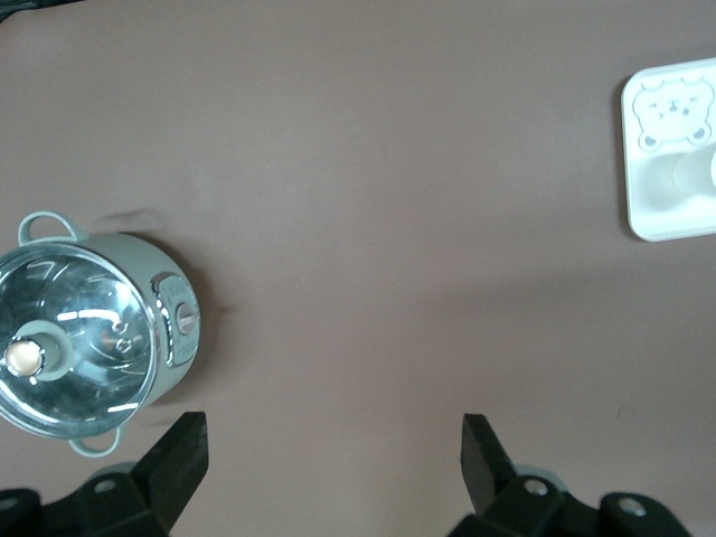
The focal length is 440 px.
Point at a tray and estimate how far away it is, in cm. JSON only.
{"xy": [655, 214], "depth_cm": 58.2}
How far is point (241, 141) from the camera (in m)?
0.598
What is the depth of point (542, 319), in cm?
61.2
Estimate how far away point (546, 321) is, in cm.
61.2
